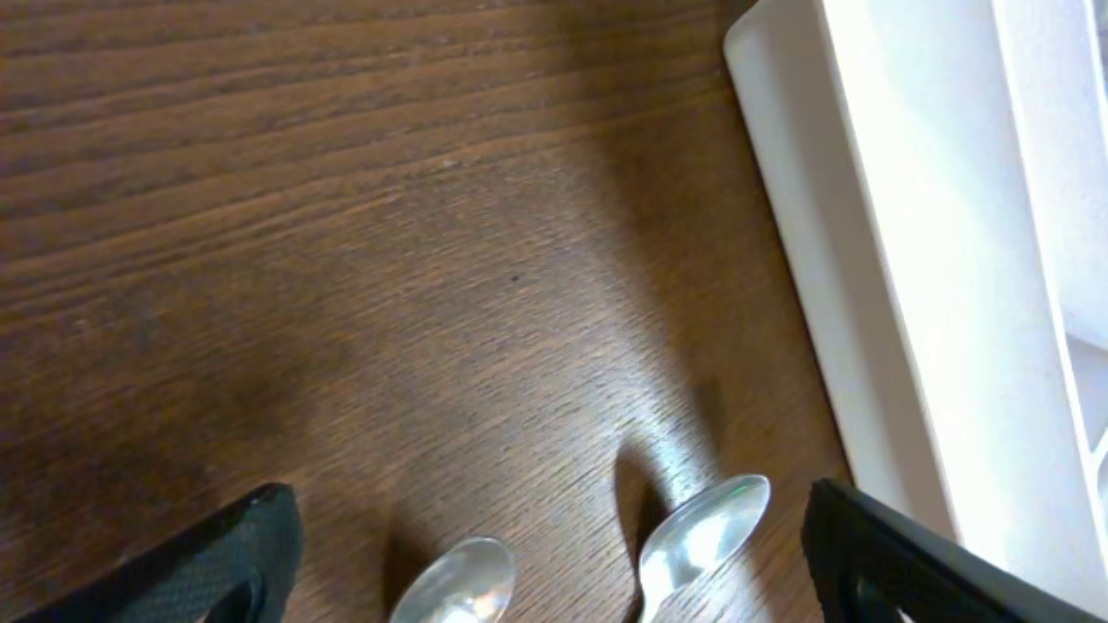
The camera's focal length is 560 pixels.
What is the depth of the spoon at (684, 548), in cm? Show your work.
Actual size ≈ 4.4 cm
Opposite edges: (640, 584), (767, 483)
Size in pixels = √((767 − 640)² + (584 − 483)²) = 162 px
Distance = focal length × actual size / size in pixels = 560 × 4.4 / 162 = 15.2 cm
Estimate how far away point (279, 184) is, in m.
0.110
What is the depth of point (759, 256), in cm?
18.4
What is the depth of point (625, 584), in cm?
15.3
